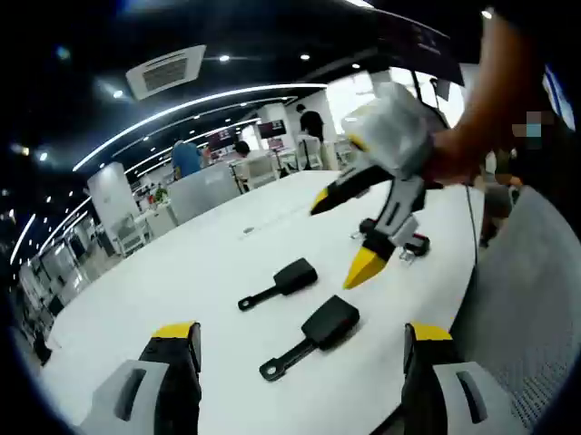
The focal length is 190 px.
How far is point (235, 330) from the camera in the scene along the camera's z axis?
26.6cm

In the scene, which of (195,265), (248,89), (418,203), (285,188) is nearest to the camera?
(418,203)

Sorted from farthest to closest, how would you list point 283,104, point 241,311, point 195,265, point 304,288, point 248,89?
1. point 283,104
2. point 248,89
3. point 195,265
4. point 304,288
5. point 241,311

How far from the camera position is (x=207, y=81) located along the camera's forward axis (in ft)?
9.38

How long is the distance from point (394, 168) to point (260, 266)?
33.7 centimetres

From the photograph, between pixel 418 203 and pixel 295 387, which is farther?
pixel 295 387

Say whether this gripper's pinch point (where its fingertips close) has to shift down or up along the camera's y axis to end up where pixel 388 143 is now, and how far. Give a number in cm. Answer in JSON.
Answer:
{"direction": "up", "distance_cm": 13.7}

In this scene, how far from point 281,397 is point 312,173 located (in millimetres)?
1219

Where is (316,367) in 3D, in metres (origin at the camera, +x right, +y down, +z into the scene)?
(0.022, 0.179, 0.209)

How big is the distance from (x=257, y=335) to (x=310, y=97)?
651.7cm

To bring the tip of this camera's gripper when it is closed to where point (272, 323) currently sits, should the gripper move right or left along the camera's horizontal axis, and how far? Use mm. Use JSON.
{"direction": "left", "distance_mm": 47}

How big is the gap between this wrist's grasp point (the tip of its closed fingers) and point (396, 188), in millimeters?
140

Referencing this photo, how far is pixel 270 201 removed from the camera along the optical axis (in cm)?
77.7

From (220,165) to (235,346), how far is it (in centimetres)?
108.3

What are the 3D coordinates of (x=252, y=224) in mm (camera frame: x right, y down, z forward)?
(-150, -27, 599)

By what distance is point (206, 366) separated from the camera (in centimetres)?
20.2

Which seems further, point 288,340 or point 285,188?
point 285,188

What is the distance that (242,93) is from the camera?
160.69 inches

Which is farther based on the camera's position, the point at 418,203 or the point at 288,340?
the point at 288,340

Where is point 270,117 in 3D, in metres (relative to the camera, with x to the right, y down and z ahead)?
(-0.883, -3.516, 5.052)

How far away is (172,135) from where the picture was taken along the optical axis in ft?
14.54

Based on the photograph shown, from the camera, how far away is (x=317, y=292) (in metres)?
0.34

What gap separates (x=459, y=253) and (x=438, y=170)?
1.320ft

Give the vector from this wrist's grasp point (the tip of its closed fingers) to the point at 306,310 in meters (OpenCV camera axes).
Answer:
(0.007, 0.071, 0.186)

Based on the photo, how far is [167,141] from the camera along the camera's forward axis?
177.09 inches

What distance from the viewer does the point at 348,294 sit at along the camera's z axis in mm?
326

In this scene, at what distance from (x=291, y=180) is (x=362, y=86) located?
185.71 inches
